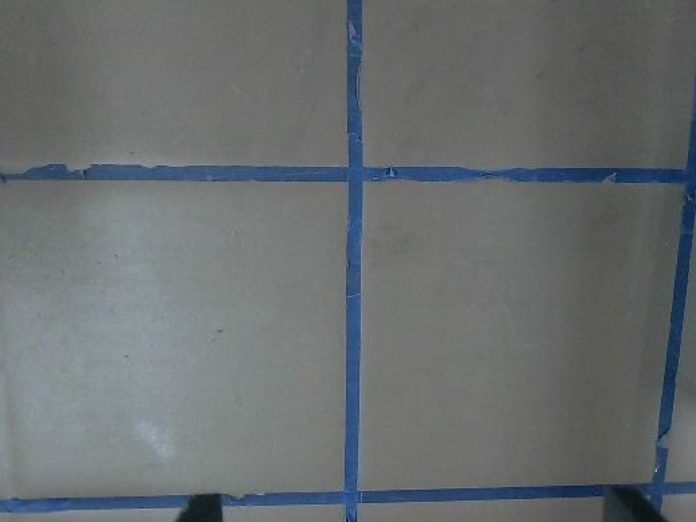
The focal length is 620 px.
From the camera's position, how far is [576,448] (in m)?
0.47

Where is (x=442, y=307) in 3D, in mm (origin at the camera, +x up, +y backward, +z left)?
(-33, -443, -67)

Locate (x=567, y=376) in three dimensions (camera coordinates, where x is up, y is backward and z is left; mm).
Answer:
(-85, -455, -163)

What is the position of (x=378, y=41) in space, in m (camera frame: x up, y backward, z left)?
(0.144, -0.410, -0.020)

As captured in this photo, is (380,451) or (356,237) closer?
(356,237)

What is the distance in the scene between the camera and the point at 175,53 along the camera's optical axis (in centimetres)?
40.8

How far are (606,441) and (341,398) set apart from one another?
20.6cm

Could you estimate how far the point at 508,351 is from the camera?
450 mm

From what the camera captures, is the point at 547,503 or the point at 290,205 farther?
the point at 547,503

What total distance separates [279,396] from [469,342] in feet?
0.47

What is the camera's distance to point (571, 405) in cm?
45.9

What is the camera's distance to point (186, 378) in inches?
17.54

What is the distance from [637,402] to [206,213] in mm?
345

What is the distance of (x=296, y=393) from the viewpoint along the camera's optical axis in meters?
0.45

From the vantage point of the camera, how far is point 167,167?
16.53 inches

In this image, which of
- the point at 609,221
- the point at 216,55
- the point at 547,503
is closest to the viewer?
the point at 216,55

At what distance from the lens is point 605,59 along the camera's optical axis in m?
0.42

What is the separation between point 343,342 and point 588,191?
0.20 metres

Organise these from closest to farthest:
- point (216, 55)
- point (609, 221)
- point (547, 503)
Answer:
point (216, 55), point (609, 221), point (547, 503)

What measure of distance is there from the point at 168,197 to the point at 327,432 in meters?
0.20

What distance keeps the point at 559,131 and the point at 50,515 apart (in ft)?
1.51

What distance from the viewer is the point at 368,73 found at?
1.357 feet
